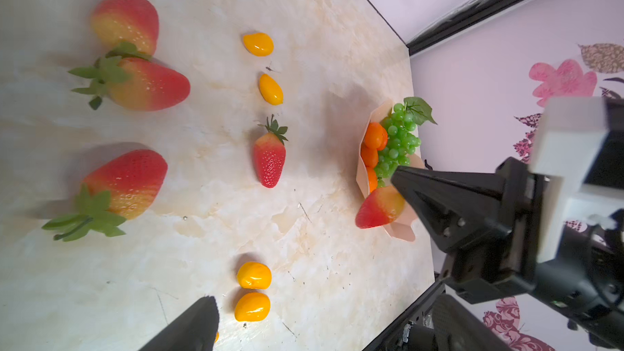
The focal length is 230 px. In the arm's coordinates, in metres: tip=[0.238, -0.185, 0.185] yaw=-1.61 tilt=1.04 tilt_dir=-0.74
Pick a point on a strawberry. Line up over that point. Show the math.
Strawberry: pixel (268, 154)
Spot straight below the gripper: (183, 275)
Error right in the image ≈ 0.061 m
Error up in the image ≈ 0.117 m
Image right, in the arm's axes = (cos(yaw), sin(yaw)) = (cos(-1.61), sin(-1.61)) = (-0.039, -0.999)
Image up, in the arm's axes = (-sin(yaw), cos(yaw)) = (0.999, -0.039)
Move = error right × image right + error up × image up = 0.061 × (-0.039, -0.999) + 0.117 × (0.999, -0.039) = (0.115, -0.066) m
Goal = tip + move = (0.238, -0.185) + (0.115, -0.066) = (0.353, -0.251) m
Distance to move = √(0.115² + (-0.066)²) = 0.133 m
Already lined up (within 0.02 m)? 0.133 ≥ 0.02, so no
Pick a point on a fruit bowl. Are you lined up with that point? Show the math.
Fruit bowl: pixel (400, 231)
Spot straight below the gripper: (183, 275)
Error right in the image ≈ 0.354 m
Error up in the image ≈ 0.047 m
Image right, in the arm's axes = (cos(yaw), sin(yaw)) = (cos(-1.61), sin(-1.61)) = (-0.039, -0.999)
Image up, in the arm's axes = (-sin(yaw), cos(yaw)) = (0.999, -0.039)
Move = error right × image right + error up × image up = 0.354 × (-0.039, -0.999) + 0.047 × (0.999, -0.039) = (0.033, -0.355) m
Goal = tip + move = (0.238, -0.185) + (0.033, -0.355) = (0.271, -0.540) m
Distance to move = √(0.033² + (-0.355)²) = 0.357 m
Lined up (within 0.02 m)? 0.357 ≥ 0.02, so no
